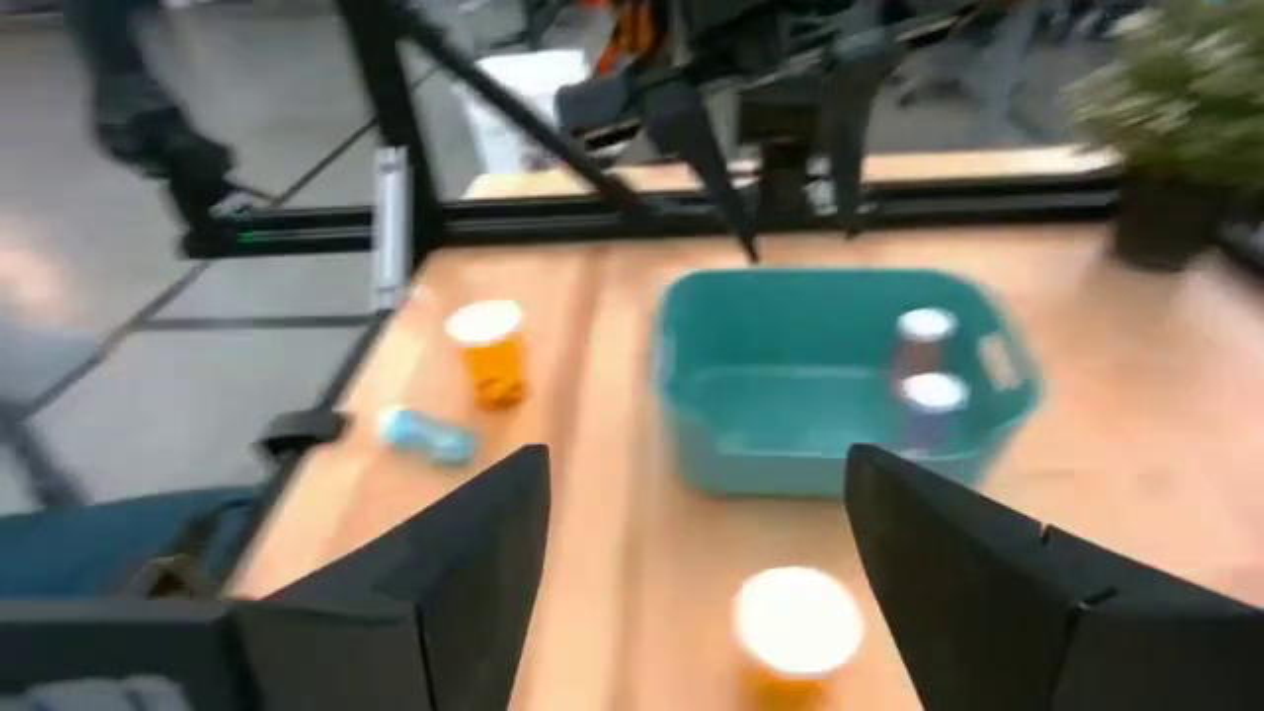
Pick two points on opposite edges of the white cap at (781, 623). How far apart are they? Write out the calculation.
Real size ~ 4.9 cm
Edges: (735, 623), (862, 623)
Apparent size = 862 - 735 = 127 px
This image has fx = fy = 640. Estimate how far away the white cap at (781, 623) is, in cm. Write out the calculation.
Distance from the camera = focal length * real size / apparent size = 640 * 4.9 / 127 = 24.7 cm
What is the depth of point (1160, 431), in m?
0.396
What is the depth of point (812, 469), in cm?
34.3
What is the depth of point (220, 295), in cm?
225.5
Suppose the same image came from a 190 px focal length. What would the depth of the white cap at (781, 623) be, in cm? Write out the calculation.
Distance from the camera = focal length * real size / apparent size = 190 * 4.9 / 127 = 7.3 cm
